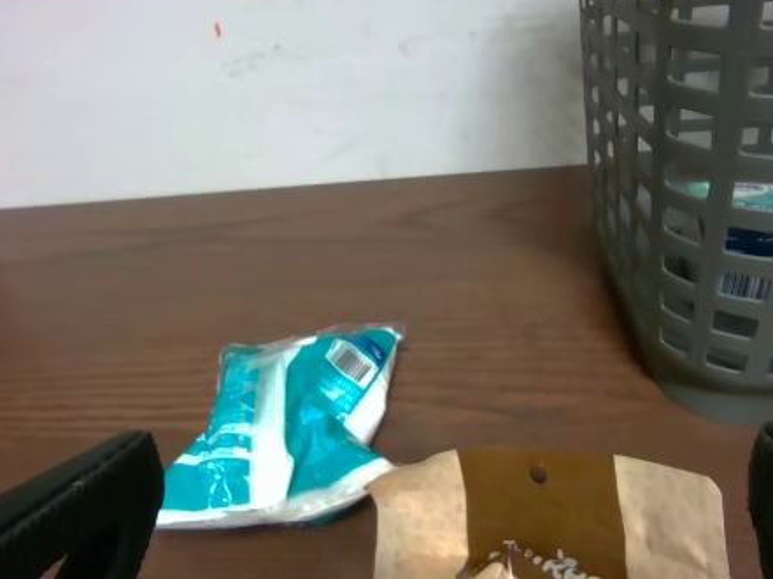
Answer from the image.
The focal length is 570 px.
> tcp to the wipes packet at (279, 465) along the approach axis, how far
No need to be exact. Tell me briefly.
121 mm or so.
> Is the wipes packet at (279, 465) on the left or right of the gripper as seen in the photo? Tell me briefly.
Going by the photo, left.
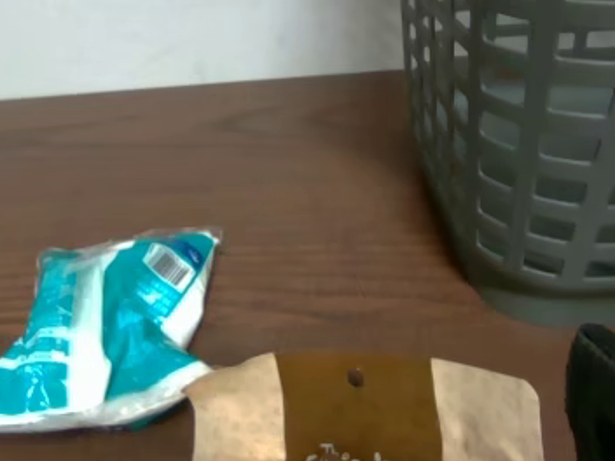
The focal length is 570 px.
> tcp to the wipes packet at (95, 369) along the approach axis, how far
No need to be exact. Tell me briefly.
120 mm or so.
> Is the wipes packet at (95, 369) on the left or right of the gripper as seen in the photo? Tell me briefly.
Going by the photo, left.
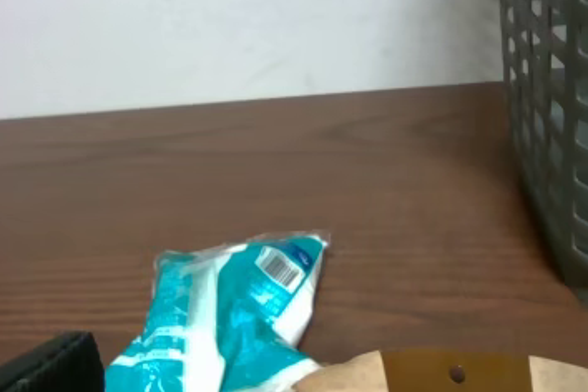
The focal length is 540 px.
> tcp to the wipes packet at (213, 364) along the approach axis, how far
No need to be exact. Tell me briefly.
121 mm or so.
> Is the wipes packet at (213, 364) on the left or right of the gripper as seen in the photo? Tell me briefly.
Going by the photo, left.
